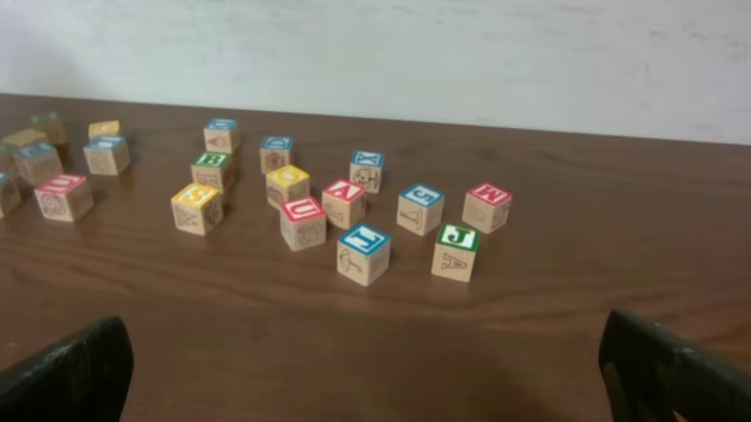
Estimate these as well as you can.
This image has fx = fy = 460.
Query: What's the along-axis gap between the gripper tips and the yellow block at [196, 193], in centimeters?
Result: 28.2
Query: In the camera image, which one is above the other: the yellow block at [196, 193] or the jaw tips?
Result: the yellow block at [196, 193]
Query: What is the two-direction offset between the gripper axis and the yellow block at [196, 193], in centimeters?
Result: left 13.8 / down 9.5
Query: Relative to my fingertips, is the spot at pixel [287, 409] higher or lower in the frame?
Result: lower
